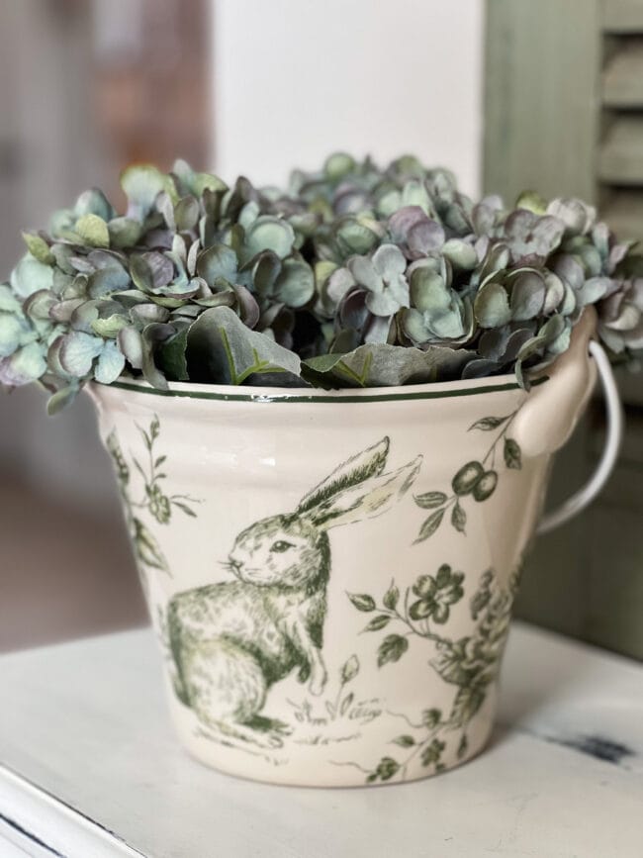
width of the ceramic bucket near (337,561) ... 19 cm
farther one between the green leaf near (387,366) and the white metal handle near (607,449) ... the white metal handle
